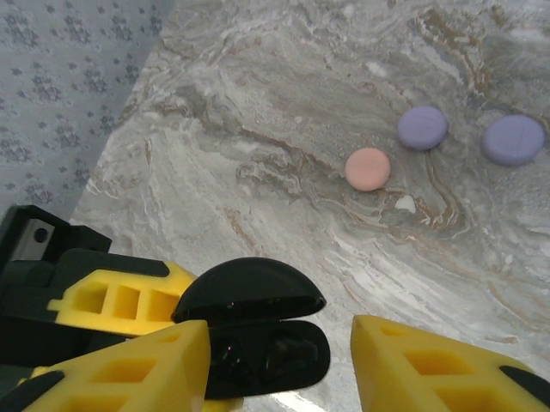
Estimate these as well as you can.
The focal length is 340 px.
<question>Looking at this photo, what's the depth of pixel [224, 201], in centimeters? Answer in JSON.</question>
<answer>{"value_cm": 45.9}</answer>
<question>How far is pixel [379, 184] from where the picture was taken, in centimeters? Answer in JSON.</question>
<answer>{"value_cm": 36.2}</answer>
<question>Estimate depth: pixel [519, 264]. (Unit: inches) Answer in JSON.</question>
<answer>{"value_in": 11.9}</answer>
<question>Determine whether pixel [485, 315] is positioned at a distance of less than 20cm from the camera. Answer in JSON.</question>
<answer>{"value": false}</answer>
